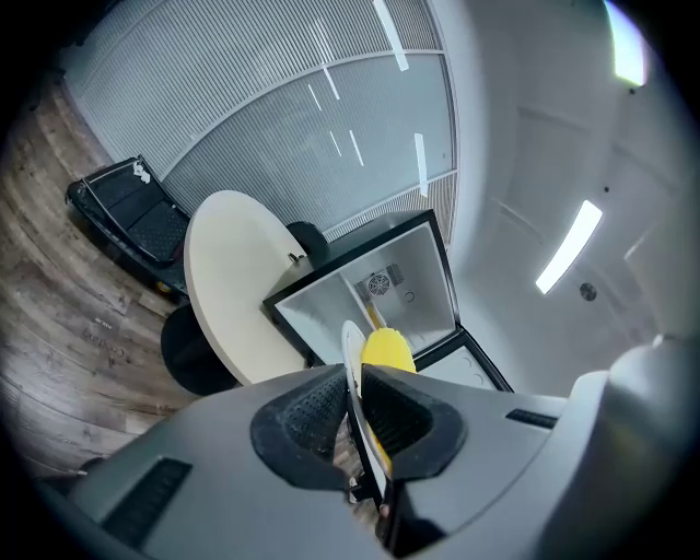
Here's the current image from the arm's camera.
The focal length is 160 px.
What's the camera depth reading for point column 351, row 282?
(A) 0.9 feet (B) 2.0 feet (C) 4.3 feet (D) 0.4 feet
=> B
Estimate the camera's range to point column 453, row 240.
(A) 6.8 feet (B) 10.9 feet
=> A
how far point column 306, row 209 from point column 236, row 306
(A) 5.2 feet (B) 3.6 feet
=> B
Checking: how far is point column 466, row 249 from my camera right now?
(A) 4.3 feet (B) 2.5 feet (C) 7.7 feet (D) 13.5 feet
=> C
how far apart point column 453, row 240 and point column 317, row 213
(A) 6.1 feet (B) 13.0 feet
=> A
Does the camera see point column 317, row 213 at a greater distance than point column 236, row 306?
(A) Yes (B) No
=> A
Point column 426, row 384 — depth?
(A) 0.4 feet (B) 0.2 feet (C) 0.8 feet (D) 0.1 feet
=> B
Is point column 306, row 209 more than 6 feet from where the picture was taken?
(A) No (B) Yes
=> A
